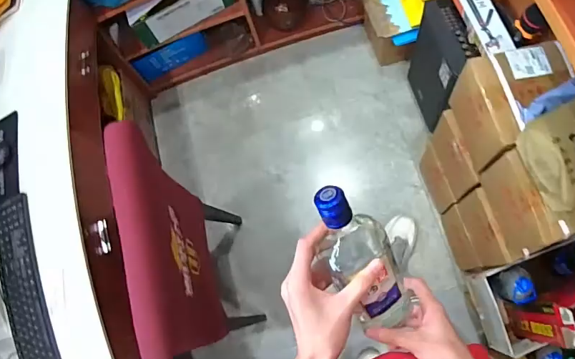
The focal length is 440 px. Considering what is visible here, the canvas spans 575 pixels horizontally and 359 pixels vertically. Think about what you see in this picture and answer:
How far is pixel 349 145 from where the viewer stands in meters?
1.636

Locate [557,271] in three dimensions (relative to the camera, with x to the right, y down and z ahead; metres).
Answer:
(0.773, 0.273, 1.085)

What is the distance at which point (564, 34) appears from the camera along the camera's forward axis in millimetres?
575

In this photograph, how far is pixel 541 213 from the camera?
0.805 meters

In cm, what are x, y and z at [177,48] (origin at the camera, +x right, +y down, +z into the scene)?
(-45.3, -50.4, 164.6)

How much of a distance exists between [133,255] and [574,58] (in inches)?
31.07

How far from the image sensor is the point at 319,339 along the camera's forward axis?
41.9 cm

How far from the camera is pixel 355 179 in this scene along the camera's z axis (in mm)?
1616

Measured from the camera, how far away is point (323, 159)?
1630 mm

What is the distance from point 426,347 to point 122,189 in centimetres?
54.8

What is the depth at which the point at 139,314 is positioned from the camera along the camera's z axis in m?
0.677

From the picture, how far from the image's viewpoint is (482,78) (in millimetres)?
888

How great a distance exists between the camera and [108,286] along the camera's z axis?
91.4 cm

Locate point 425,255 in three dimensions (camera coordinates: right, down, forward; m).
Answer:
(0.479, 0.268, 1.472)
